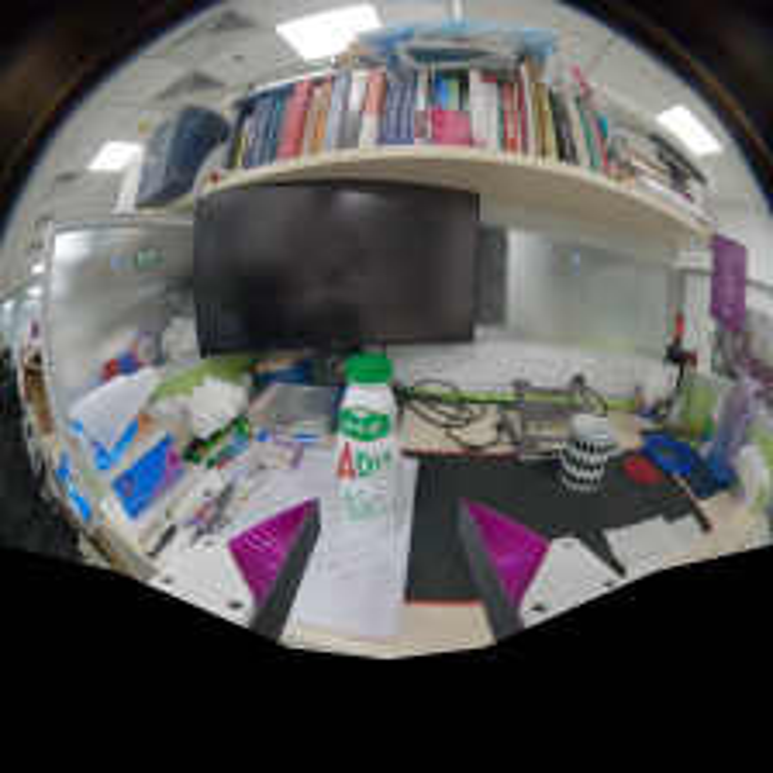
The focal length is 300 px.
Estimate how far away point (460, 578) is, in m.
0.256
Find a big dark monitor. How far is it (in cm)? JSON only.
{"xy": [298, 263], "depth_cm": 49.5}
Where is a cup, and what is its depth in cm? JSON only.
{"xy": [591, 439], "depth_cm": 34.4}
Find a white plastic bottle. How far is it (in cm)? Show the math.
Position in the image: (367, 443)
Endpoints: (339, 446), (398, 446)
Size in the image = 398 - 339 = 59 px
Actual size ≈ 5.5 cm
Distance from the camera = focal length × actual size / size in the image = 300 × 5.5 / 59 = 28.0 cm
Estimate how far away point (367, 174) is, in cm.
43.1
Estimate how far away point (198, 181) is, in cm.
38.7
